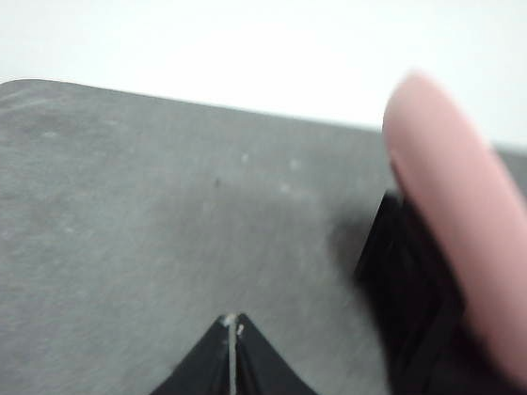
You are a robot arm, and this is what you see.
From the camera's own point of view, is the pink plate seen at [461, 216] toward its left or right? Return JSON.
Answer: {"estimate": "right"}
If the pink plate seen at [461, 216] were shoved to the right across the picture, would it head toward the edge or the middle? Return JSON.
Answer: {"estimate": "the edge"}
